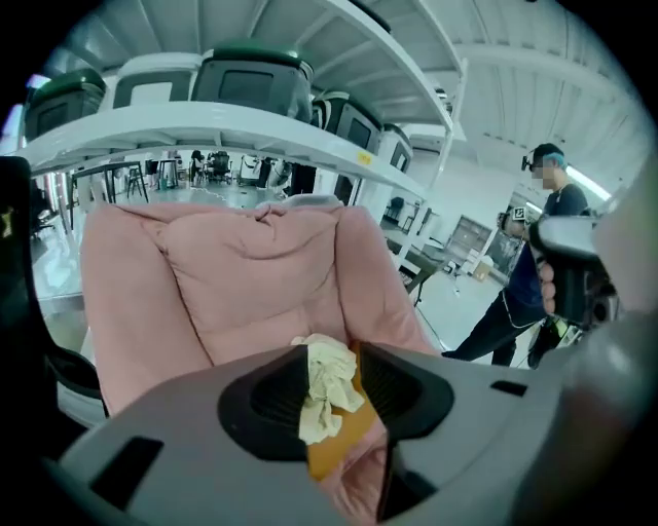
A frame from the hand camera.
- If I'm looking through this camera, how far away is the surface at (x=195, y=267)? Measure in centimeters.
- Maybe 18.8 cm.
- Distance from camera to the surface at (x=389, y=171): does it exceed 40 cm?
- yes
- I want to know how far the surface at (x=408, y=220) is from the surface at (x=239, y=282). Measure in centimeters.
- I get 442.9 cm.
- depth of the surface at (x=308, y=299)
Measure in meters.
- Looks like 0.352 m.
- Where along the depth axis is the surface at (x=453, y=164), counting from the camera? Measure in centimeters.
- Roughly 284.2 cm from the viewpoint.
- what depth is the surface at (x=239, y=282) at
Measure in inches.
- Looks like 9.2 in.
